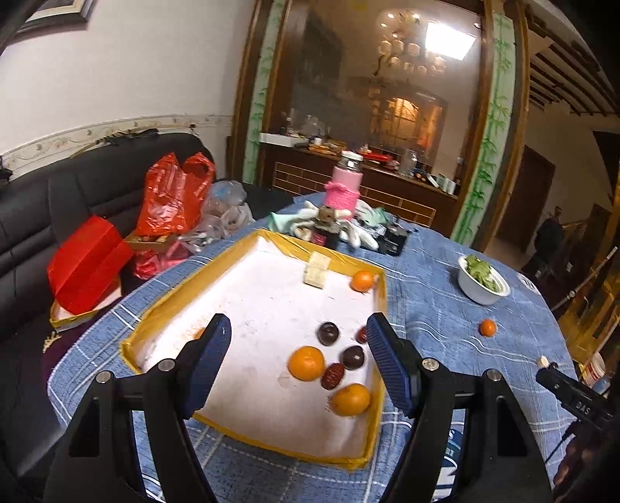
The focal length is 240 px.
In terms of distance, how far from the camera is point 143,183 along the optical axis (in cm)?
95.2

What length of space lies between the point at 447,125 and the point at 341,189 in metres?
1.095

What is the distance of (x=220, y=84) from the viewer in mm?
1380

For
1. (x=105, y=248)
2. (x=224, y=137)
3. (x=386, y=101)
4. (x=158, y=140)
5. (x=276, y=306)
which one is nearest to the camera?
(x=276, y=306)

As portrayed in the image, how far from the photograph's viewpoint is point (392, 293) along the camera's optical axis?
0.383 m

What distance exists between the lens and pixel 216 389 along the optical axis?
186mm

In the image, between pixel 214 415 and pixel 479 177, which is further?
pixel 479 177

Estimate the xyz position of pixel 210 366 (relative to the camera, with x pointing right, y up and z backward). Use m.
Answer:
(-0.034, -0.044, -0.081)

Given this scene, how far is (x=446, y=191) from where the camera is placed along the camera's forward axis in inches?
41.37

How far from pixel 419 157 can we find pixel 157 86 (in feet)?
5.242

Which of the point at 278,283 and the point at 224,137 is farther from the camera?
the point at 224,137

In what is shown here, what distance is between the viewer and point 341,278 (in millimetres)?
393

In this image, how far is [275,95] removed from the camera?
1.250m

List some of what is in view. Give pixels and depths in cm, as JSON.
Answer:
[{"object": "yellow-rimmed tray", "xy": [378, 416], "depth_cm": 15.0}]

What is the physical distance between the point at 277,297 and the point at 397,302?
193mm

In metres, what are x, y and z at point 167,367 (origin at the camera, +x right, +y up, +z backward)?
(-0.045, -0.040, -0.067)

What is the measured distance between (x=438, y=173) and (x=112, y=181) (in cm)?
170.0

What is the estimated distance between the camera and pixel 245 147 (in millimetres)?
1595
